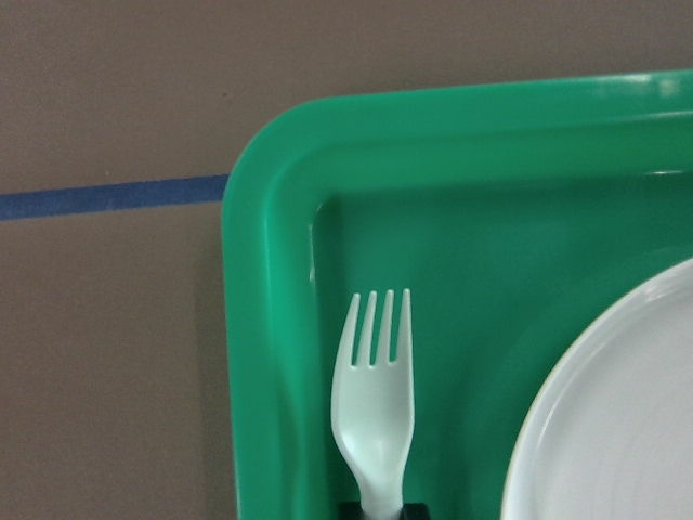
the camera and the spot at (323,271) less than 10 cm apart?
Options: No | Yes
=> No
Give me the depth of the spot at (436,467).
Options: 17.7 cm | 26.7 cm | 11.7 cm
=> 17.7 cm
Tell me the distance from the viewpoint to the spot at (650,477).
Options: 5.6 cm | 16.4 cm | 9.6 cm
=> 16.4 cm
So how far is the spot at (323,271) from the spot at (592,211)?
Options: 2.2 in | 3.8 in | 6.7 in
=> 3.8 in
